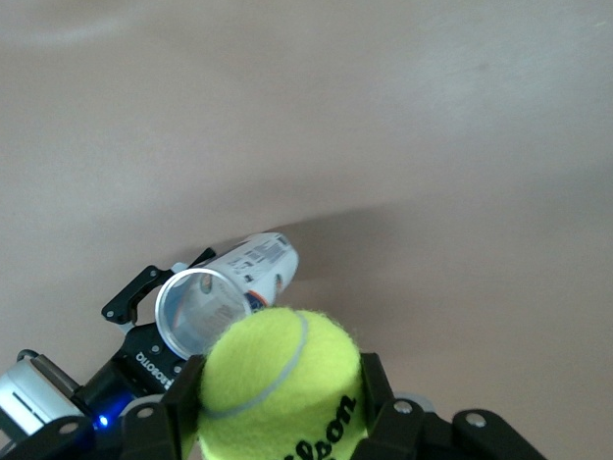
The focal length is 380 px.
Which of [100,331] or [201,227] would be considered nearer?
[201,227]

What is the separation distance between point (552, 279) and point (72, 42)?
63.6cm

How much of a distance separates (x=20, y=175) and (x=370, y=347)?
0.518 meters

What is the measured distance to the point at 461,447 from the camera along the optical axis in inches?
3.91

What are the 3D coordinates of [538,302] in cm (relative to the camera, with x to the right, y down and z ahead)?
(28.0, 8.8, 45.2)

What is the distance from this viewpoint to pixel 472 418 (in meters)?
0.103

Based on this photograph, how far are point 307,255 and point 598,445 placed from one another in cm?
45.3

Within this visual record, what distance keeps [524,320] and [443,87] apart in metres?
0.294

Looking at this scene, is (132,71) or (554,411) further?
(554,411)

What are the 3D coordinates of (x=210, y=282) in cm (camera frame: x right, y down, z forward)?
(-8.1, 4.5, 32.1)

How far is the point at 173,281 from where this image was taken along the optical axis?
28.6 cm

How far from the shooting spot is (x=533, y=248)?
43.7cm

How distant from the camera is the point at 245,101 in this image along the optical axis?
1.445 feet

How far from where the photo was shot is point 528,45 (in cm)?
38.8

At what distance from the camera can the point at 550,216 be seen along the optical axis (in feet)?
1.398

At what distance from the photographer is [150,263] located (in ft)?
1.669

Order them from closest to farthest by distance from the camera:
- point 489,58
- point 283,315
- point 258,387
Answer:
point 258,387
point 283,315
point 489,58
